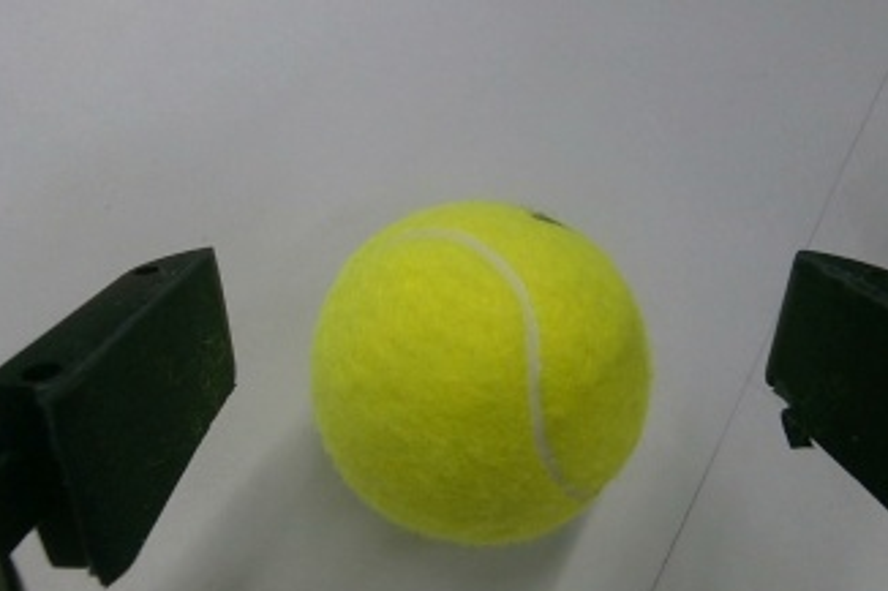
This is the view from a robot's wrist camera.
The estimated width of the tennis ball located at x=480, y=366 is 5.9 centimetres.
